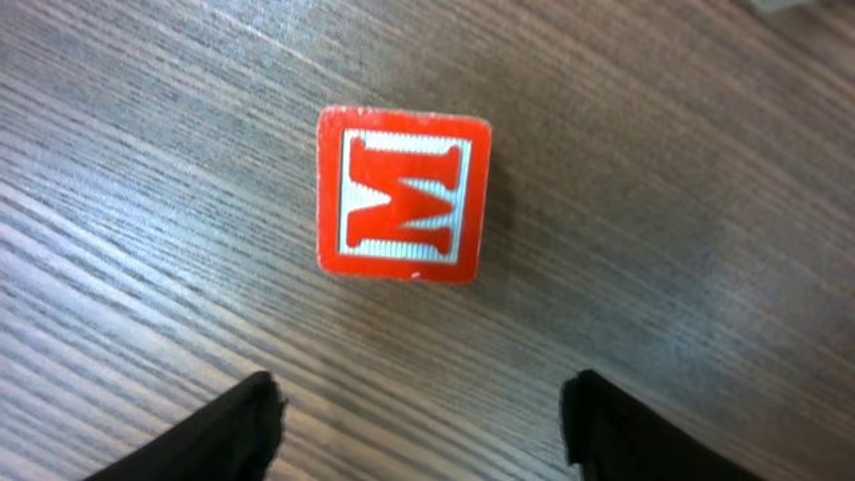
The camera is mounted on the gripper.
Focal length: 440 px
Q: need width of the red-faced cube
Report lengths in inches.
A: 1.2
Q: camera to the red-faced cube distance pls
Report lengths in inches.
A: 3.0
